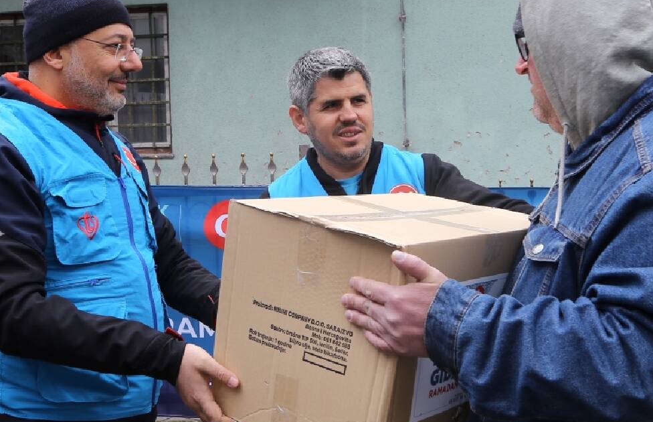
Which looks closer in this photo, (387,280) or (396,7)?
(387,280)

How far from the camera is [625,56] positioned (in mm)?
1190

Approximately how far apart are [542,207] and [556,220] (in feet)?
0.35

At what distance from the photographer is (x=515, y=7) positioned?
6.52 meters

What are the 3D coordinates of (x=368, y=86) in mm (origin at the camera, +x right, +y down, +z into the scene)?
(149, -439, 2527)

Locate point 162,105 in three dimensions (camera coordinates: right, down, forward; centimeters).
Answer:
(-167, -108, 728)

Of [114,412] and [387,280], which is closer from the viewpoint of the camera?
[387,280]

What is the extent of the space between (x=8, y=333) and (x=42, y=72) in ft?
2.57

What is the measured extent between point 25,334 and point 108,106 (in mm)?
721

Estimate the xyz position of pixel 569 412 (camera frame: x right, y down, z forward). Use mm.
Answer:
(374, 310, 1101)

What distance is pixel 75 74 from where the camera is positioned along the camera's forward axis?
1964mm

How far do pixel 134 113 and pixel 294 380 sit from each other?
249 inches

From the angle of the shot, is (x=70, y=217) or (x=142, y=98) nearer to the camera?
(x=70, y=217)

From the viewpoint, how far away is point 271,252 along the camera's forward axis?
1428 millimetres

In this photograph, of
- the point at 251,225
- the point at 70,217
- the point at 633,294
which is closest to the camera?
the point at 633,294

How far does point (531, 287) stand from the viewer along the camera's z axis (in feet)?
4.21

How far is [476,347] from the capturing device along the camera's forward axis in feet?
3.77

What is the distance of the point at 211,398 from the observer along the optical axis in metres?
1.62

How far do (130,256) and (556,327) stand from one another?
1.14 m

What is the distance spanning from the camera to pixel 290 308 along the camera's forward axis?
1.40m

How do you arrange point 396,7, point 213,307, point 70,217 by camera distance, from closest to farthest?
1. point 70,217
2. point 213,307
3. point 396,7

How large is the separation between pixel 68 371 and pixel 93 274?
241mm

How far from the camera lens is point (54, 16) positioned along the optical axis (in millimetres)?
1964
